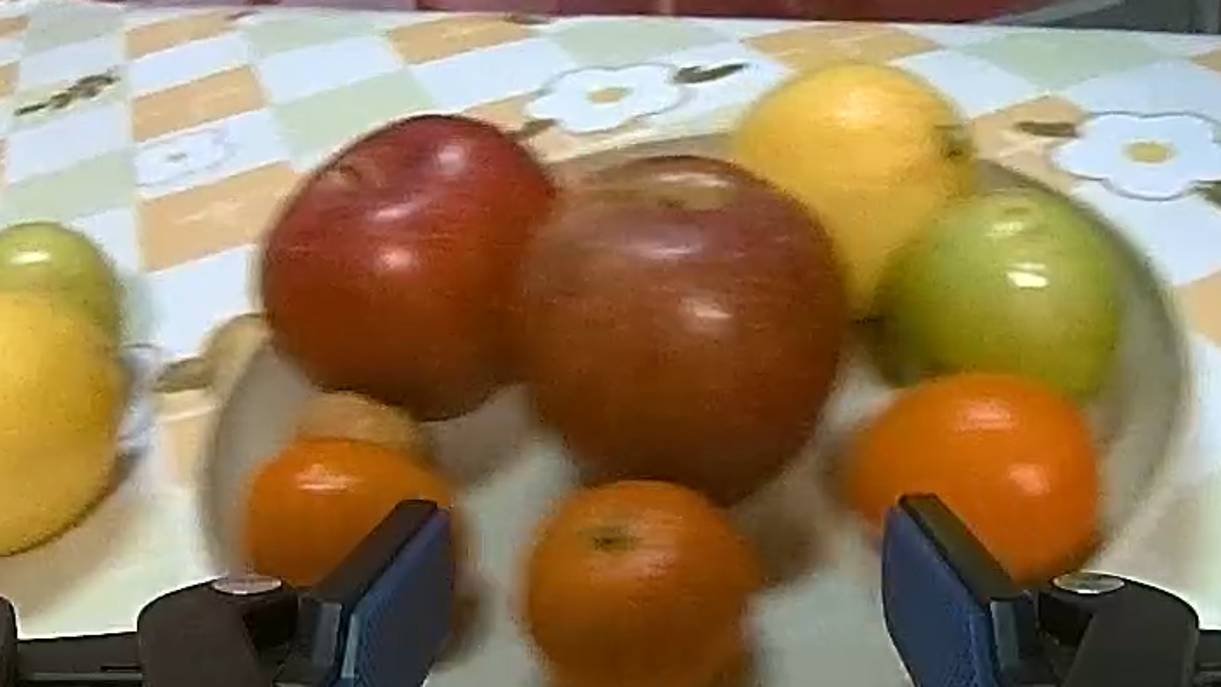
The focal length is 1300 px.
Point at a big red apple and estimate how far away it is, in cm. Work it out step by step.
Pixel: (677, 328)
Edge pixels: (517, 288), (846, 361)
Span in pixels = sqrt((846 - 517)**2 + (361 - 288)**2) = 337 px
True span ~ 5.8 cm
Distance = focal length * true span / span in pixels = 1300 * 5.8 / 337 = 22.4 cm
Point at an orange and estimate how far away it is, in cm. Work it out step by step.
Pixel: (633, 588)
Edge pixels: (522, 620), (765, 580)
Span in pixels = sqrt((765 - 522)**2 + (620 - 580)**2) = 246 px
True span ~ 3.8 cm
Distance = focal length * true span / span in pixels = 1300 * 3.8 / 246 = 20.1 cm
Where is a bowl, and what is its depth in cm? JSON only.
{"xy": [1145, 398], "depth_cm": 22.9}
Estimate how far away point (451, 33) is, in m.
0.509
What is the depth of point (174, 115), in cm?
47.5
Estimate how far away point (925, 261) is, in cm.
24.1
